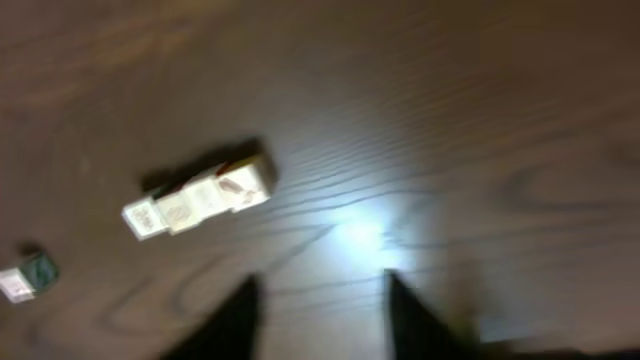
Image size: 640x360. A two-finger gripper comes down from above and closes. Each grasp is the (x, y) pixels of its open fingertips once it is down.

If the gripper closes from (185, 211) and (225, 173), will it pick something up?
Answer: No

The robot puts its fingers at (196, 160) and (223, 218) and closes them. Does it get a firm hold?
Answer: Yes

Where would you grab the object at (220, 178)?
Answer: [[188, 164], [219, 220]]

